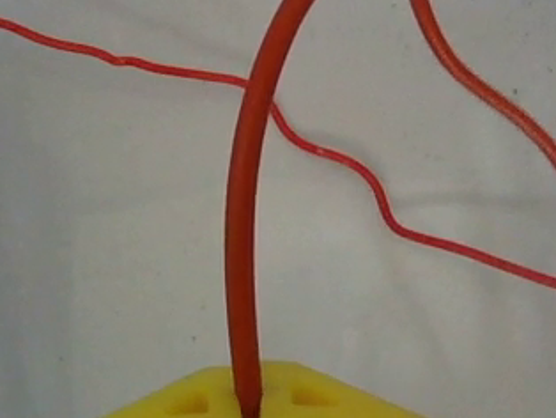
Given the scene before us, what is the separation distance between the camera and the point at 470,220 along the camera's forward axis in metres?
0.22

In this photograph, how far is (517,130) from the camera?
0.22m

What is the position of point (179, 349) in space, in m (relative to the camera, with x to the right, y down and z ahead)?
(-0.030, 0.042, 0.213)

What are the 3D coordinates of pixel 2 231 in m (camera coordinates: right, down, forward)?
(-0.088, 0.007, 0.218)

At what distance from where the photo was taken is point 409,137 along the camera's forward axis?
0.22m

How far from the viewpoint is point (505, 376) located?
210 mm

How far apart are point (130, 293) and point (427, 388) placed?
0.305ft

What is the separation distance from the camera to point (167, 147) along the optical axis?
0.722ft

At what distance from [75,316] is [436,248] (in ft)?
0.37

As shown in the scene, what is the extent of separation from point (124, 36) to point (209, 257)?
0.08 m

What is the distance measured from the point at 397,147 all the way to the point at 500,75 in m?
0.04

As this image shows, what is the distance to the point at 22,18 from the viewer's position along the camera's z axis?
0.743ft

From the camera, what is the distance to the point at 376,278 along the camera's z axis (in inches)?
8.43

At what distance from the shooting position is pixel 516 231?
21.5 centimetres
